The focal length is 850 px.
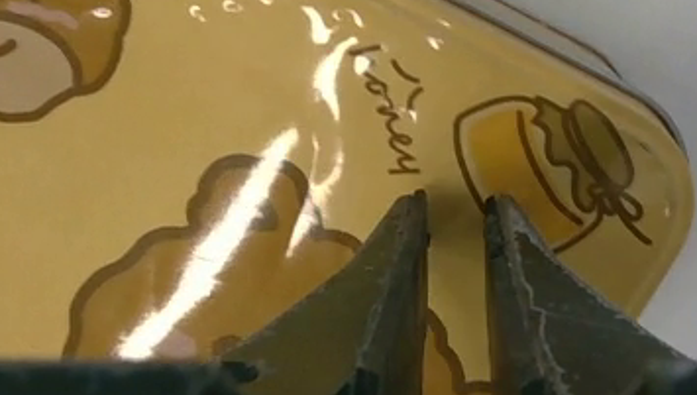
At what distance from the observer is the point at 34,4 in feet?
0.48

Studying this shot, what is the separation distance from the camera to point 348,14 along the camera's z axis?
0.464 feet

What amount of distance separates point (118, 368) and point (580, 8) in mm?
173

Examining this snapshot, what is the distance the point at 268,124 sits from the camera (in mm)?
150

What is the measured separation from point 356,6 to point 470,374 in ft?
0.23

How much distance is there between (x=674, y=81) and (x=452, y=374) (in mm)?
89

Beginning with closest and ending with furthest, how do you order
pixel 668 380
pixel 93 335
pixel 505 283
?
pixel 668 380 → pixel 505 283 → pixel 93 335

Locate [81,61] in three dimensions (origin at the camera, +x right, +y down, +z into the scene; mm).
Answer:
(-45, -23, 150)

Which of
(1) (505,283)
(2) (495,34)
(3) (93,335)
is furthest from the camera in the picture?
(3) (93,335)

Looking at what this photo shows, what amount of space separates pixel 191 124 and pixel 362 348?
79mm

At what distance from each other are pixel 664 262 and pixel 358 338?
83 mm

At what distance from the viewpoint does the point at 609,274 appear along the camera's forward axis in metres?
0.15

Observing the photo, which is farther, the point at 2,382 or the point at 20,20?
the point at 20,20

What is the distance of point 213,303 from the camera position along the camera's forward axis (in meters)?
0.16

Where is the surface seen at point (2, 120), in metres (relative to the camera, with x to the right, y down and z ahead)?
(-0.059, -0.014, 0.156)

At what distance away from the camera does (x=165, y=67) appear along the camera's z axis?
0.15 metres

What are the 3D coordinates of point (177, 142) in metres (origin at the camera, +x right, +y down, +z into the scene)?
(-0.029, -0.010, 0.153)

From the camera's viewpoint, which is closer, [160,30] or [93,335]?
[160,30]

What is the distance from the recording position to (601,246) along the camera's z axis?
0.15 metres

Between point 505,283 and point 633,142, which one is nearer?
point 505,283

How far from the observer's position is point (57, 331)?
169 mm

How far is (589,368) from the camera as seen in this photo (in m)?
0.07
